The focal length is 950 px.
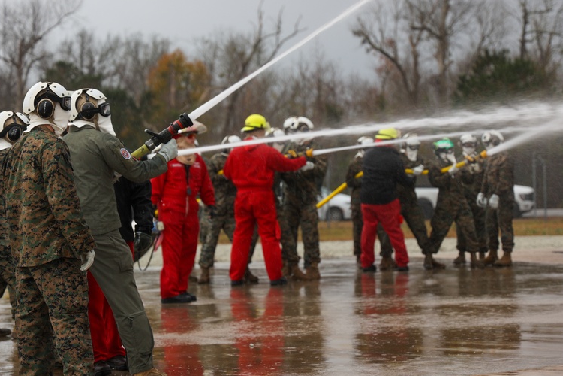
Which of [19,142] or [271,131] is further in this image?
[271,131]

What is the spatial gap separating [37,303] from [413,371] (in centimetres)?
269

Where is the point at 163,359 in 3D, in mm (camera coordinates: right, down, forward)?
(-989, 1428, 7940)

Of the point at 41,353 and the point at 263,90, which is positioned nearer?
the point at 41,353

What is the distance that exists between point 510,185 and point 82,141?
950cm

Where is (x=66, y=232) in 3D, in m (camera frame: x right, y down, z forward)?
(-1.37, 0.28, 6.01)

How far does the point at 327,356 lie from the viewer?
769cm

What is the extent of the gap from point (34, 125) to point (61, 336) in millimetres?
1408

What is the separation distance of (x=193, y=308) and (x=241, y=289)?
232cm

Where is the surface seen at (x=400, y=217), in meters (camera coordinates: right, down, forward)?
(1.94, 0.48, 15.47)

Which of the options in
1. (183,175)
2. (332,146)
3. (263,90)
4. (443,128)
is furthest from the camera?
(263,90)

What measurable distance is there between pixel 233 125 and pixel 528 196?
1879 cm

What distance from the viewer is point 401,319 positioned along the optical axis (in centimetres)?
969

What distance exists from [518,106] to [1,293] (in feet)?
74.2

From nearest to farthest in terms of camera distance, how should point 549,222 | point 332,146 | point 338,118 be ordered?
point 549,222 < point 332,146 < point 338,118

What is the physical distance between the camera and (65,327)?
6066 millimetres

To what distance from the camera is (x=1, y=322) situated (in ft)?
35.6

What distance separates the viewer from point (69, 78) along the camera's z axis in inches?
1617

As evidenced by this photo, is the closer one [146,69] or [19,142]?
[19,142]

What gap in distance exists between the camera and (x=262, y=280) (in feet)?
49.0

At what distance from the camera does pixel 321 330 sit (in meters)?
9.15

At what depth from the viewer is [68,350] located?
6038 mm

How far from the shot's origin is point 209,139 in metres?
44.8
